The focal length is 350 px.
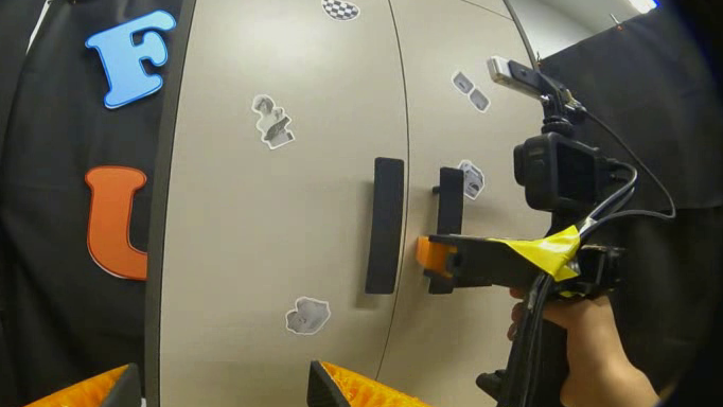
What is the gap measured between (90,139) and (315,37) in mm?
603

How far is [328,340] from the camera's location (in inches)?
13.09

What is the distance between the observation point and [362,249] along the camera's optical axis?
0.349m

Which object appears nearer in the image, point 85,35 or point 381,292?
point 381,292

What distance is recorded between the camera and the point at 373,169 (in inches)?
14.14

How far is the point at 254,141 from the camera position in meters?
0.319

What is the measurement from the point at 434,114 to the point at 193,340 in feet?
1.278

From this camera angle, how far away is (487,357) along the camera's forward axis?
404mm

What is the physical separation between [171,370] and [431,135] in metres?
0.414

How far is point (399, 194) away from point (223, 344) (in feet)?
0.806

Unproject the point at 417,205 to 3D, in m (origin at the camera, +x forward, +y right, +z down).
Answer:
(0.373, 0.062, 0.001)

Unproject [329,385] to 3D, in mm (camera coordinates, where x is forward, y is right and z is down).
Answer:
(123, -7, 85)

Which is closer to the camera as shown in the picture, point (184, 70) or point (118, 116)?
point (184, 70)

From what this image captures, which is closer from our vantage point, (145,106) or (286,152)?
(286,152)

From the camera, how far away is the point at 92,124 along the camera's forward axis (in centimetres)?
58.0

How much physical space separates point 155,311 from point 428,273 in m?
0.289

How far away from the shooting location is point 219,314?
29.6 cm

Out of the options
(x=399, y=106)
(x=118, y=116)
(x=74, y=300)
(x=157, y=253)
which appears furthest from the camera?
(x=118, y=116)

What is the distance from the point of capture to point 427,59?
0.398 m

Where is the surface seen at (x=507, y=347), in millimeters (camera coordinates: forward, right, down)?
(419, 230, 216)

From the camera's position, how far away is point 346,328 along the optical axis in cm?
33.9

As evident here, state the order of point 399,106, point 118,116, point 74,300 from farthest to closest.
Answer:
point 118,116 → point 74,300 → point 399,106

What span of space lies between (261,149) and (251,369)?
0.261m
